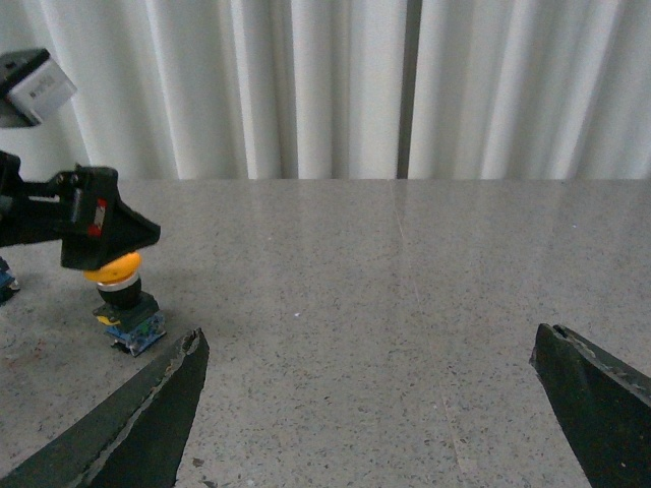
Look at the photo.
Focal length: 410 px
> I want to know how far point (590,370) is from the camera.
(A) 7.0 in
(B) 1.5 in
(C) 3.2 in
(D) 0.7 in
(C)
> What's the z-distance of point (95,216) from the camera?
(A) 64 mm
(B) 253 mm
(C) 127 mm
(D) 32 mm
(B)
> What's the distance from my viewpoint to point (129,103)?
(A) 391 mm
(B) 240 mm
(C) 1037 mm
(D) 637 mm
(D)
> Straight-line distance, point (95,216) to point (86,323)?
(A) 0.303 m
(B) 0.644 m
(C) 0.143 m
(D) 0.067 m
(C)
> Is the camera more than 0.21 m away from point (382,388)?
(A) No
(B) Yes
(B)
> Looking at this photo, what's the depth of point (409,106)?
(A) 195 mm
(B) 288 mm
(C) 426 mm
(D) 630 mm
(D)
